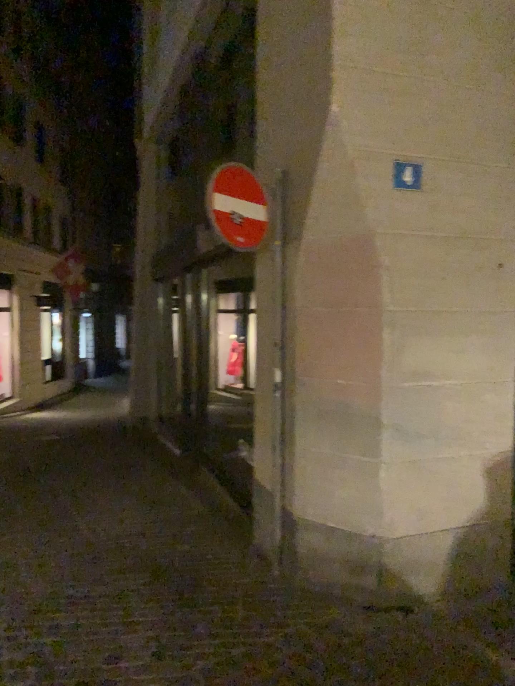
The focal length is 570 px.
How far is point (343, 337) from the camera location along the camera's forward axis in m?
3.41

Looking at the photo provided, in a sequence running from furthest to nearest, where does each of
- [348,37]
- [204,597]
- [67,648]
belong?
1. [204,597]
2. [348,37]
3. [67,648]

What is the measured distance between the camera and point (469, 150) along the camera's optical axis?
3.43 metres

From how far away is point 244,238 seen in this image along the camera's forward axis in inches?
141

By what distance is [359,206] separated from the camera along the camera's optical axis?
3.29 m

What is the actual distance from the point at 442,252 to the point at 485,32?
4.49ft

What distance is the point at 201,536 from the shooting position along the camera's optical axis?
180 inches

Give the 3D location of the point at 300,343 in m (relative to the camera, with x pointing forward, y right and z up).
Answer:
(3.58, 0.27, -0.05)

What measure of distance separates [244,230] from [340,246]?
2.02 feet

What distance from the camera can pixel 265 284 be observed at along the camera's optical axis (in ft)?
12.1

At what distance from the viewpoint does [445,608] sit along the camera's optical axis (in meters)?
3.31

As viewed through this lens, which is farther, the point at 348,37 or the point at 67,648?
the point at 348,37

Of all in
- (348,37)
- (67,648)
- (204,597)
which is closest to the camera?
(67,648)

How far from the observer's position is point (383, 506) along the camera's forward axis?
3.39 meters

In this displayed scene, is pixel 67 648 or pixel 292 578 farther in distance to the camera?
pixel 292 578

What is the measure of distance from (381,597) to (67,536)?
2.59 metres

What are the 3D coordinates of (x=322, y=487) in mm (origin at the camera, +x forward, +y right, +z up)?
(3516, 401, -933)

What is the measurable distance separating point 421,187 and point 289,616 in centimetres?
254

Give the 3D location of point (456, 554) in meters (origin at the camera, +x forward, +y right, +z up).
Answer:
(3.58, 1.24, -1.37)

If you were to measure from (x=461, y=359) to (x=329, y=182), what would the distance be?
132cm

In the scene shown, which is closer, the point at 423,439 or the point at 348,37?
the point at 348,37

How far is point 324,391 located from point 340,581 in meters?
1.15

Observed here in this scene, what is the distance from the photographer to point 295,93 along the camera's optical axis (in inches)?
138
